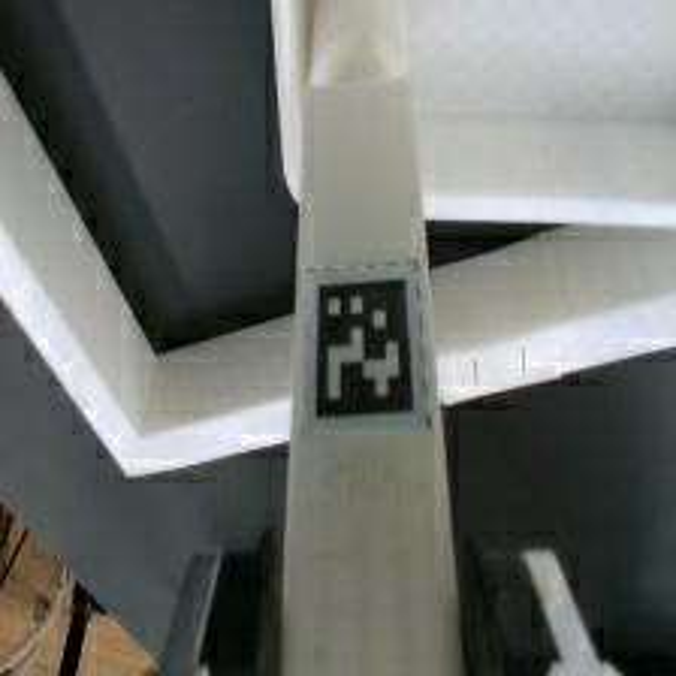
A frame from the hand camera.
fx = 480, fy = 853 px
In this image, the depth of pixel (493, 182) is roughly 17.0 centimeters.
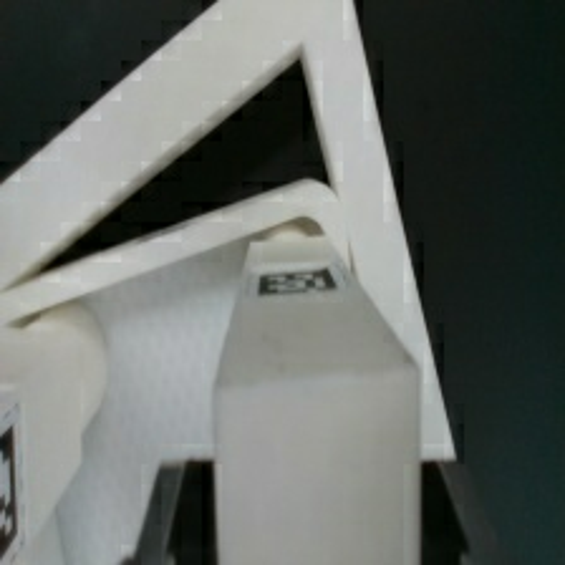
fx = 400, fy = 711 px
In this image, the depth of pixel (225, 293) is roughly 18.6 centimeters.
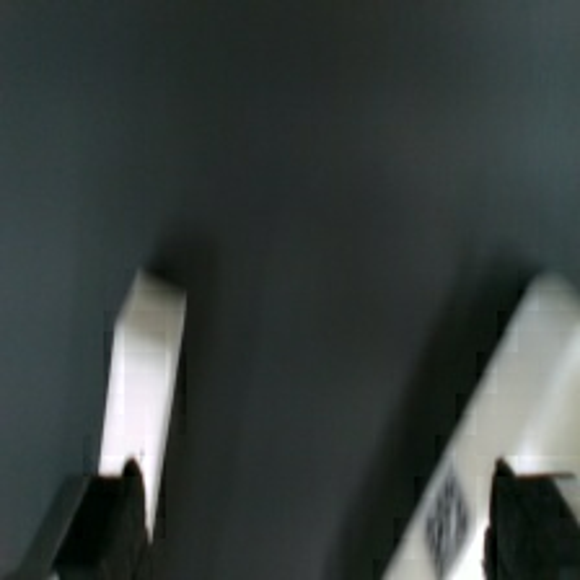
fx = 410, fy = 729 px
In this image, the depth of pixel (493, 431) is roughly 18.0 centimeters.
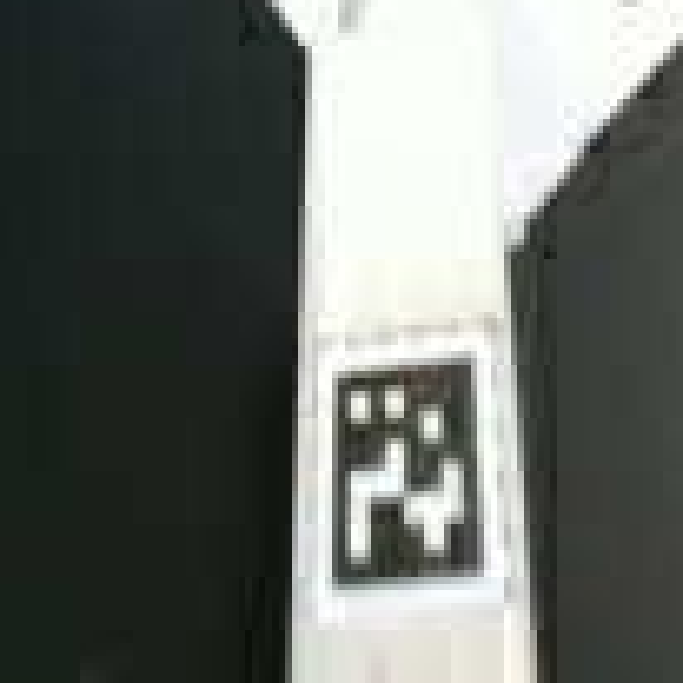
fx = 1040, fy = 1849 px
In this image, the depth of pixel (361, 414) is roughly 14.1 centimeters.
